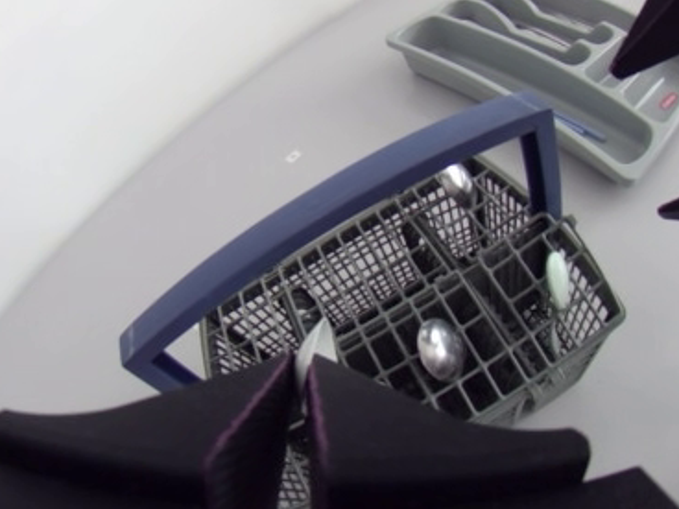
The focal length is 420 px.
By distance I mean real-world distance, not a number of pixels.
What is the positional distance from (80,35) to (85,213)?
0.320m

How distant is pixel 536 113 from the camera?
14.3 centimetres

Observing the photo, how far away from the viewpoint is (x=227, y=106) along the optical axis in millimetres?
666

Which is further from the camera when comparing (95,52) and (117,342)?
(95,52)

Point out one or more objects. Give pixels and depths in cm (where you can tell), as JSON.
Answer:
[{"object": "spoon", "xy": [440, 343], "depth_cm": 18.7}, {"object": "cutlery basket", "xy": [556, 347]}, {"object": "smooth blue plastic handle", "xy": [353, 201], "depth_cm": 14.0}, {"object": "drawer organizer", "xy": [510, 107], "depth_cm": 14.7}]

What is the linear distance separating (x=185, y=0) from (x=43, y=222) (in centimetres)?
45.9

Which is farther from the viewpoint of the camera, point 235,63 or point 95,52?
point 235,63

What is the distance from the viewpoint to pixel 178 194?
573 millimetres

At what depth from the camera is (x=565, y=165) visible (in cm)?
36.8

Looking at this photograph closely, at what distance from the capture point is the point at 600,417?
0.803ft

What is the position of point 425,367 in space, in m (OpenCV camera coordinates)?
(0.041, 0.054, 0.192)

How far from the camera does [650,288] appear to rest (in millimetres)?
276

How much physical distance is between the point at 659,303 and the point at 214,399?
0.347m

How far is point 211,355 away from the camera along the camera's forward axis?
0.803 feet

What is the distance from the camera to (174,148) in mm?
656

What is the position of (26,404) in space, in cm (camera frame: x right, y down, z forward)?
(-45.8, 22.5, 46.1)

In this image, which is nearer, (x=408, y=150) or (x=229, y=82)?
(x=408, y=150)

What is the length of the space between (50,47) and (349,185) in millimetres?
623
